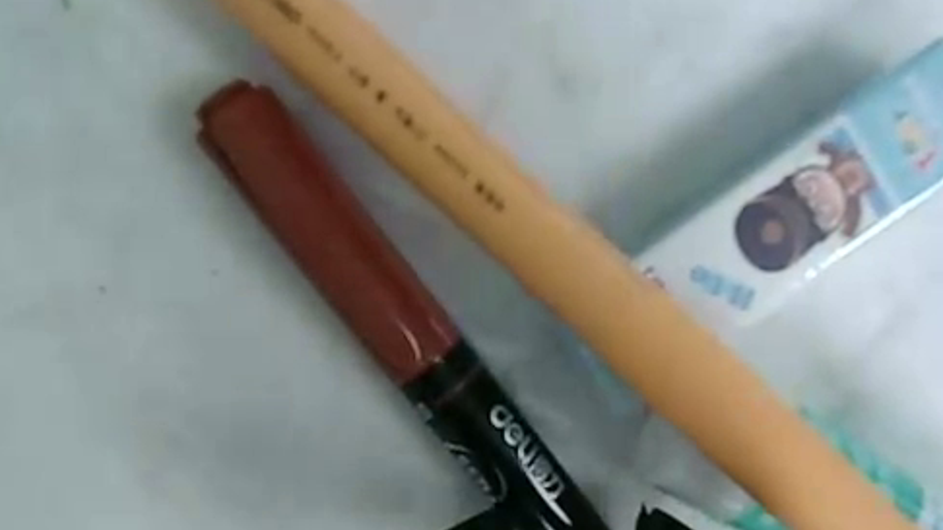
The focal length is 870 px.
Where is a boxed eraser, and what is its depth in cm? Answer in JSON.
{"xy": [918, 123], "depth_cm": 10.7}
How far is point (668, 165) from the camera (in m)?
0.13
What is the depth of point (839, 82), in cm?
13.4
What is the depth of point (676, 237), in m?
0.11
